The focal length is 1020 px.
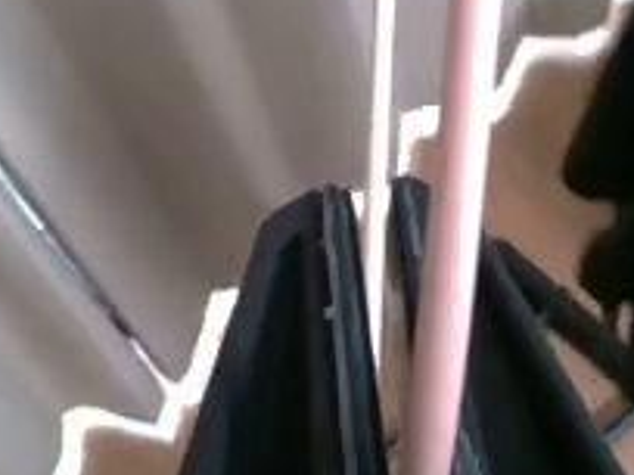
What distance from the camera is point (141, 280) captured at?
1.200 metres

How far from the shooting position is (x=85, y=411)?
1.322m

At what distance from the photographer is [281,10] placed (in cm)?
113.3

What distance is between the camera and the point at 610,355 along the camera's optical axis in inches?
49.52

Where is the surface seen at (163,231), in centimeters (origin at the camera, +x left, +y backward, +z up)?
(18.4, -122.4, 0.8)

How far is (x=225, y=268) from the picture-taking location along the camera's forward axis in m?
1.343

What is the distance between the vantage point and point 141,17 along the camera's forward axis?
0.980 m

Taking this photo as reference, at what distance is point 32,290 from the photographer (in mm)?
1070

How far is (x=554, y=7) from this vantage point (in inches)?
57.55

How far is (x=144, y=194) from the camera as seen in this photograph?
1163 mm
